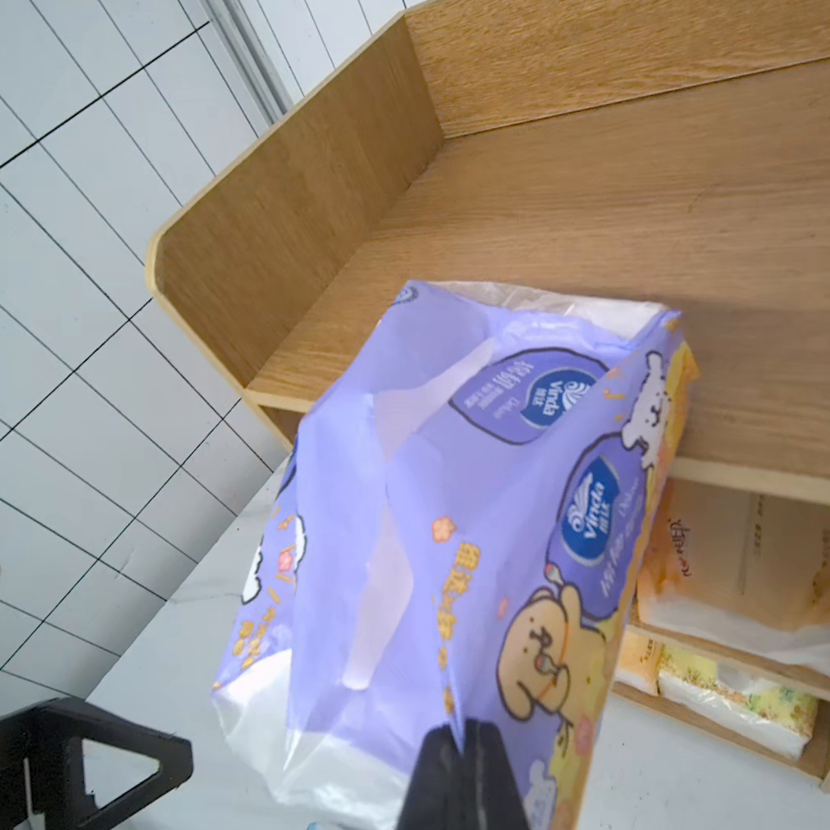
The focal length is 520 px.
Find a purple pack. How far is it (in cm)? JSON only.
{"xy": [437, 593], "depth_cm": 10.2}
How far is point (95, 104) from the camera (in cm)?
57.6
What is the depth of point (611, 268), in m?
0.237
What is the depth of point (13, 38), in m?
0.515
